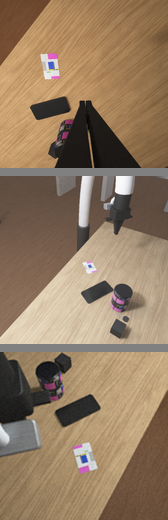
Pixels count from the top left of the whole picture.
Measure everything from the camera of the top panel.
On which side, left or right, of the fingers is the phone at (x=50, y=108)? Left.
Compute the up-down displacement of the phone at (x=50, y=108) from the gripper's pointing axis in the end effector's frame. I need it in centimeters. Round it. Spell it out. Down: thirteen centimetres.
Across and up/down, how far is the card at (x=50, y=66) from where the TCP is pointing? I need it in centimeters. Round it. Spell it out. Left: ten centimetres; up: three centimetres.
